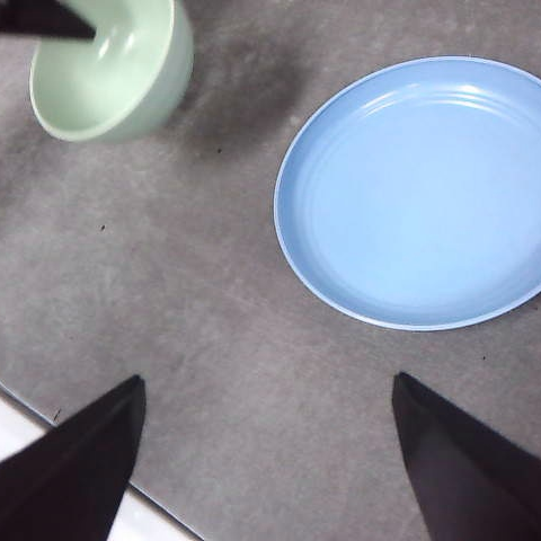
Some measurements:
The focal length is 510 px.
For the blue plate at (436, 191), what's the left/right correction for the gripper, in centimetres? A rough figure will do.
right by 12 centimetres
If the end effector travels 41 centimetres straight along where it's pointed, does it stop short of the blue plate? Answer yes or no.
no
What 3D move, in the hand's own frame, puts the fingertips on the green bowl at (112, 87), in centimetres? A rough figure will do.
left by 12 centimetres, then up by 6 centimetres, then forward by 32 centimetres
